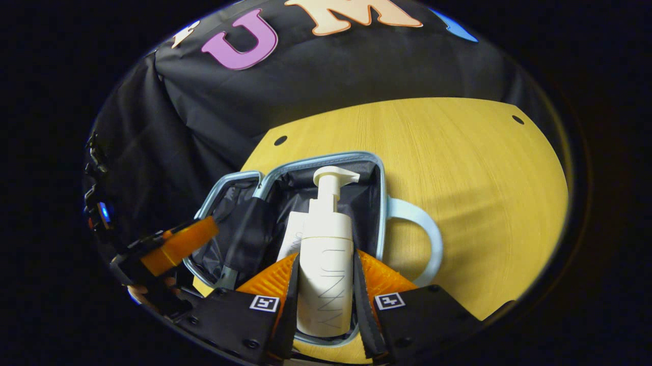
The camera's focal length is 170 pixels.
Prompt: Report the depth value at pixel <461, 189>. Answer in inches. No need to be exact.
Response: Its depth is about 9 inches.

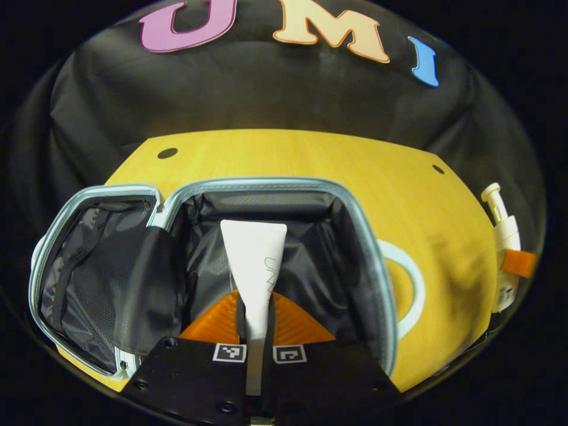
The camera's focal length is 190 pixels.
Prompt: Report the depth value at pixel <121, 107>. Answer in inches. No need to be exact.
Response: Its depth is about 13 inches.

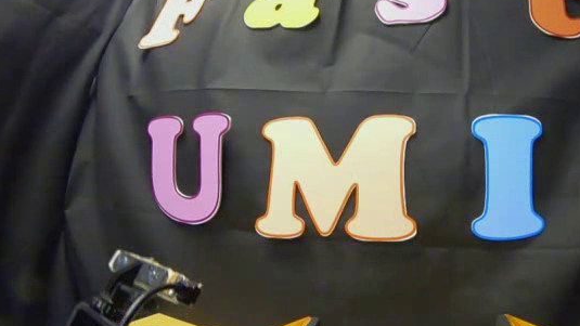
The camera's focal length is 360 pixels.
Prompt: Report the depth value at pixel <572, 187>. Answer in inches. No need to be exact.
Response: Its depth is about 24 inches.

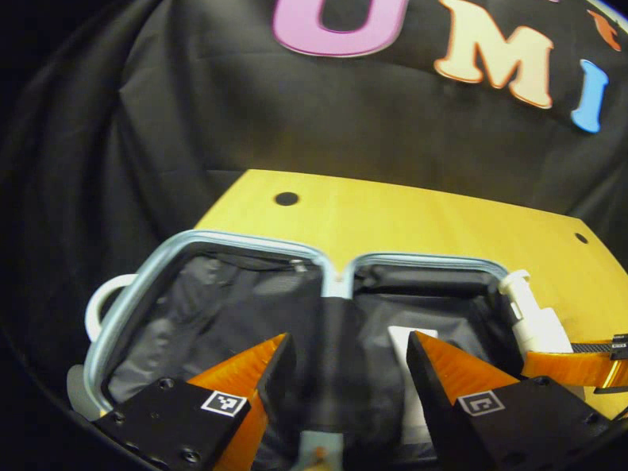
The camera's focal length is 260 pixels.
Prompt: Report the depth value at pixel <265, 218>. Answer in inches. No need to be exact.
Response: Its depth is about 19 inches.

